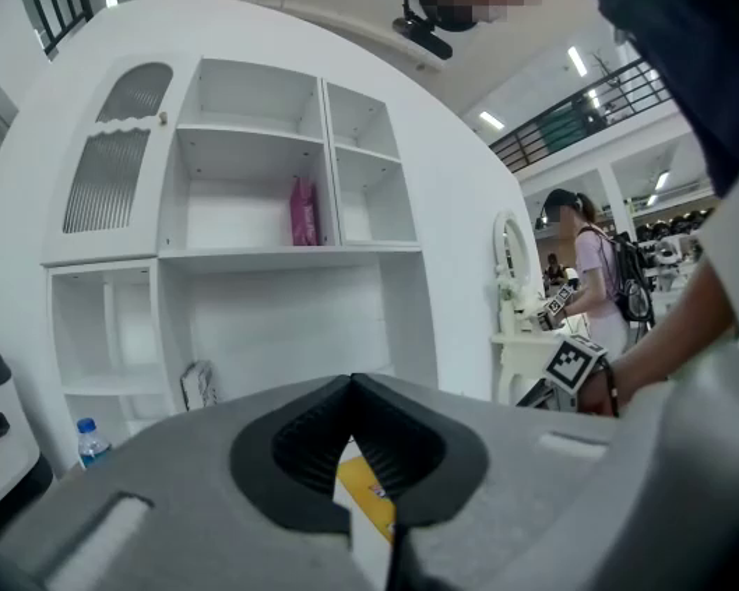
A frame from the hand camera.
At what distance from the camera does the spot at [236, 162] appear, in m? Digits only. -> 0.477
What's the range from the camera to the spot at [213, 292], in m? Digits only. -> 0.569
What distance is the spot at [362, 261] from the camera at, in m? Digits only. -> 0.740
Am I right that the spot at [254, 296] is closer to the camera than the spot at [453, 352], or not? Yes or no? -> yes
